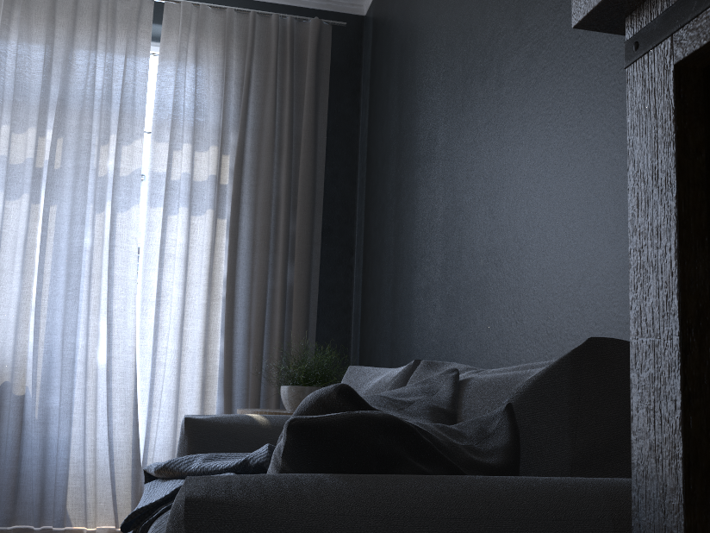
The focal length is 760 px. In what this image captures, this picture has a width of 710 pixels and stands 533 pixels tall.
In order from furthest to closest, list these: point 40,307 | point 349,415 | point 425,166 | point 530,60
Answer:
point 40,307 → point 425,166 → point 530,60 → point 349,415

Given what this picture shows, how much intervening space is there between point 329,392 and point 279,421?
5.64 ft

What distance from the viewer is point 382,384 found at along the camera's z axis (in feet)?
7.16

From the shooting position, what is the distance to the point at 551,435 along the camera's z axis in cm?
120

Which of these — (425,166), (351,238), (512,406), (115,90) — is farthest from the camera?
(351,238)

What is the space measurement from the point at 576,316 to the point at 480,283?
639 millimetres

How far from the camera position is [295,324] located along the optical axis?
4.04 metres

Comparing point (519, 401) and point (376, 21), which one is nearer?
point (519, 401)

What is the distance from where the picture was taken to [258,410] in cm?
329

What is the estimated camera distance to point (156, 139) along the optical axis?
4.07 metres

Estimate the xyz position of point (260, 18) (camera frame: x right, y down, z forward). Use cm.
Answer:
(-53, -139, 430)

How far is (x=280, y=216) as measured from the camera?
4117 millimetres

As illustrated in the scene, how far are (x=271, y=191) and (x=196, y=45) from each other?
0.91 m

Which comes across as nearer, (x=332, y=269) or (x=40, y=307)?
(x=40, y=307)

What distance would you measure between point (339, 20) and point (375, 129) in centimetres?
90

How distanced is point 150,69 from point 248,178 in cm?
100

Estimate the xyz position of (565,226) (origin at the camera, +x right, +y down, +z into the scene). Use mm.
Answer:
(521, -99, 1894)

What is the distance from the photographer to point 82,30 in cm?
408

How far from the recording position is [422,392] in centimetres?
152

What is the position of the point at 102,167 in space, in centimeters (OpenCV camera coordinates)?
(-130, -51, 393)

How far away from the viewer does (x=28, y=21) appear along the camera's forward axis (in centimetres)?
400

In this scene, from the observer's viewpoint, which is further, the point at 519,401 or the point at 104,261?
the point at 104,261

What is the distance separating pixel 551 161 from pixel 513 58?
466mm
